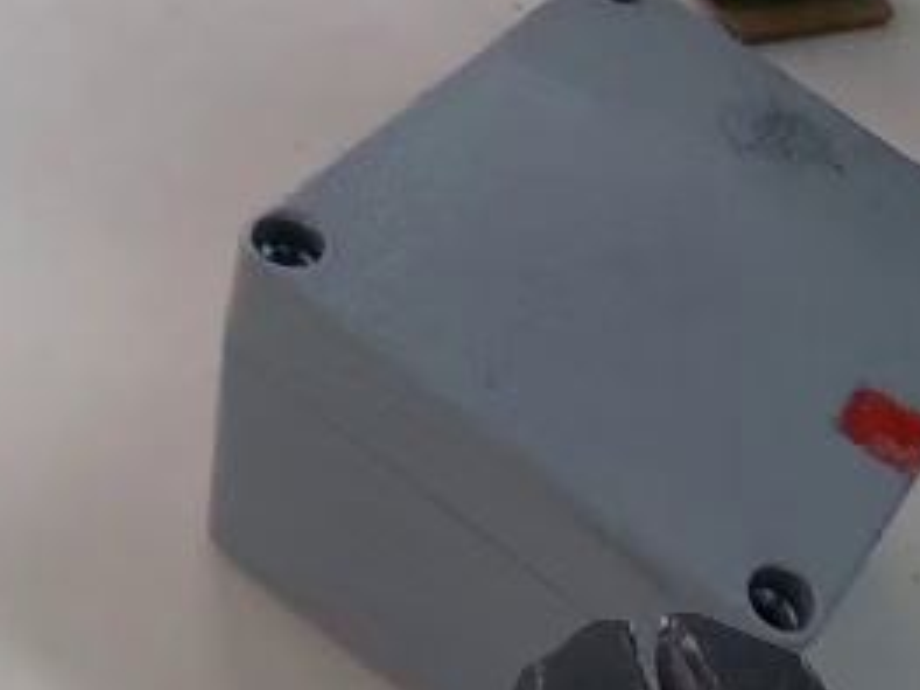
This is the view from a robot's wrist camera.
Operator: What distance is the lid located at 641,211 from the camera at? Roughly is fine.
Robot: 16 cm.
